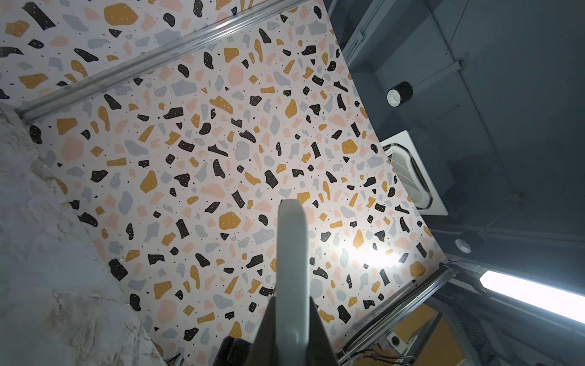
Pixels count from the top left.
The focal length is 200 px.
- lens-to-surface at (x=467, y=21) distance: 1924 mm
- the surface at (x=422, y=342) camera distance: 549 mm
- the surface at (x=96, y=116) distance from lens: 573 mm
